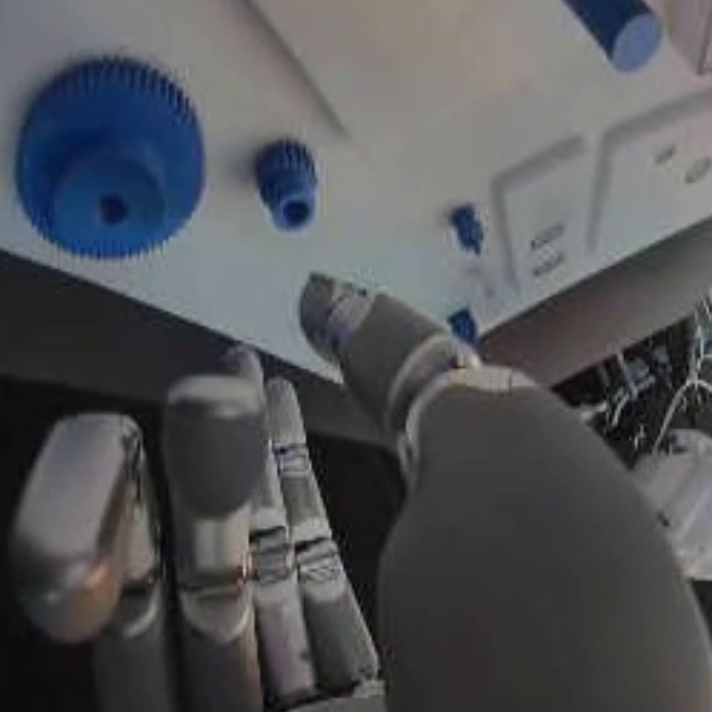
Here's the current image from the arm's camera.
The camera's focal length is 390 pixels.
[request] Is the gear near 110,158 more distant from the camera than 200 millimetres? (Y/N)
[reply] N
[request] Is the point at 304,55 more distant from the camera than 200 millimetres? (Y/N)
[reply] N
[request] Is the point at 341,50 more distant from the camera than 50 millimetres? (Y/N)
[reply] Y
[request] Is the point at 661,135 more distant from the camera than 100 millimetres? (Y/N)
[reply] Y
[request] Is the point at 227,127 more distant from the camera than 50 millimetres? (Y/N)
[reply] Y
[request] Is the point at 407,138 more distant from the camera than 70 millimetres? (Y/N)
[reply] Y
